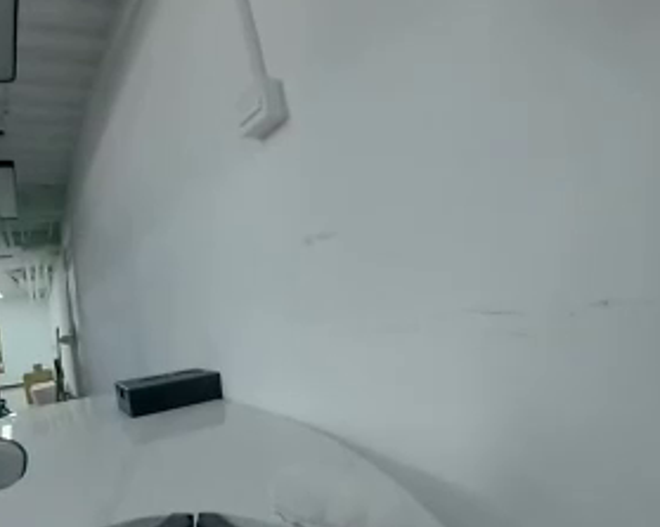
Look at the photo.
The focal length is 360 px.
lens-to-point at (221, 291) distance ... 81.5 centimetres.
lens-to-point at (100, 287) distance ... 182.3 centimetres.
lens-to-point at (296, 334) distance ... 62.6 centimetres.
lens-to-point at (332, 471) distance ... 41.1 centimetres.
